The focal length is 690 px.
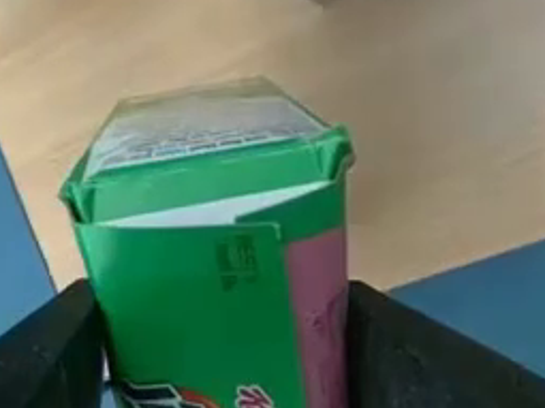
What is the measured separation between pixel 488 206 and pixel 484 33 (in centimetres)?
5.3

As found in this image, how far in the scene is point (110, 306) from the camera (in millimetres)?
90

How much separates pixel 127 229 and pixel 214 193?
0.012m

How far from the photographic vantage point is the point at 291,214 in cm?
8.5

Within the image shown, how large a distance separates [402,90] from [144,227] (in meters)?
0.158

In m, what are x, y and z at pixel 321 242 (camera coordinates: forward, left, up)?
(0.089, -0.006, -0.005)

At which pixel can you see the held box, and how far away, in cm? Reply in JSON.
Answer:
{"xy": [214, 289], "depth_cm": 8.8}

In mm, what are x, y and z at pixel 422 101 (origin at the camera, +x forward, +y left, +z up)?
(228, -46, 32)

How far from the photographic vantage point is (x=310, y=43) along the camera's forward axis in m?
0.232

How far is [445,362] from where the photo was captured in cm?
8.0

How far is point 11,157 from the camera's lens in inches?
10.22

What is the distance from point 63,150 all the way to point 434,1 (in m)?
0.140

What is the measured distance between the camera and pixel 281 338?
3.53 inches

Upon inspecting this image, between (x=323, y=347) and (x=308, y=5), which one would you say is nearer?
(x=323, y=347)

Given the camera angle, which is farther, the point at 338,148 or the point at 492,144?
the point at 492,144

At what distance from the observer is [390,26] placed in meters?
0.226

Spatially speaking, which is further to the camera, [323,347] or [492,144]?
[492,144]

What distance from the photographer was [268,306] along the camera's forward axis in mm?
89
